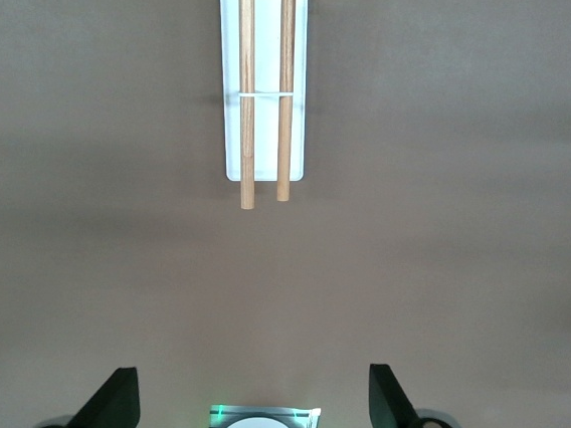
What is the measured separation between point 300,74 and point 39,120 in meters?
0.346

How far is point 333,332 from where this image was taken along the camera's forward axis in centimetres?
64.0

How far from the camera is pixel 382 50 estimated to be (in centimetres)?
50.9

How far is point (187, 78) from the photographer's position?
0.504 meters

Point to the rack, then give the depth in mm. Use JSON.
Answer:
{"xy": [247, 131], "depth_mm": 399}

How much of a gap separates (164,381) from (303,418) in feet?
0.848

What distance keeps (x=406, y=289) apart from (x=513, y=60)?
0.357 metres

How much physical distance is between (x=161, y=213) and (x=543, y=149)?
557 mm

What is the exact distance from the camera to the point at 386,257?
23.72 inches

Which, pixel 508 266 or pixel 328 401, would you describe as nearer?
pixel 508 266

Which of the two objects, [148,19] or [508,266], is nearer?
[148,19]

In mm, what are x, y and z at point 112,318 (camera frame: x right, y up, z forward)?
(-275, -166, 606)

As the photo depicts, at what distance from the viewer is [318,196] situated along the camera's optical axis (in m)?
0.565

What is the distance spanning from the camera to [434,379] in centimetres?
68.4

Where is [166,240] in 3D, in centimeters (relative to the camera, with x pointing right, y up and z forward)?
(-17.6, -3.9, 57.1)

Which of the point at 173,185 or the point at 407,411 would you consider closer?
the point at 407,411

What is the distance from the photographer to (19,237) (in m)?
0.554

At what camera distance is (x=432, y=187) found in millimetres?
571
